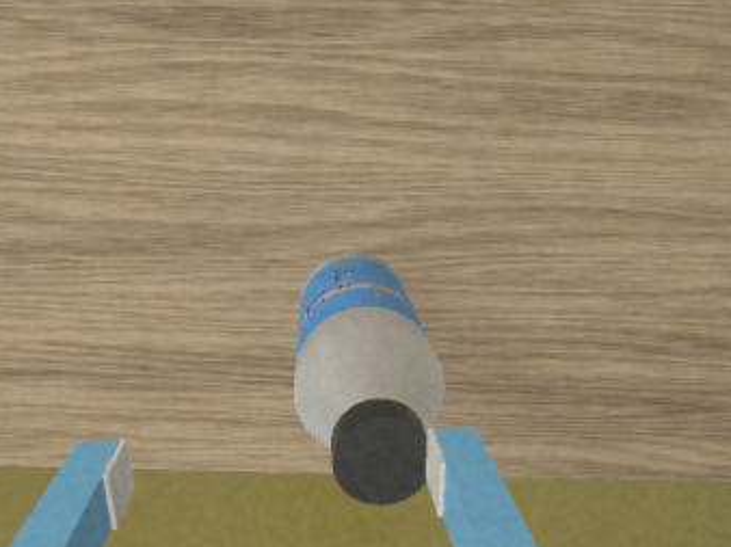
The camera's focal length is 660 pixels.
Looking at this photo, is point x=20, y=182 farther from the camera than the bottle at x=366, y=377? Yes
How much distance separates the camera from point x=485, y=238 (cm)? 35.0cm
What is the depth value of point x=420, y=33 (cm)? 32.5cm
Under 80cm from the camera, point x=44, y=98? Yes
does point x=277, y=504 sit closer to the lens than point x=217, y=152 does No
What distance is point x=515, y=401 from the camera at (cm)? 37.3cm
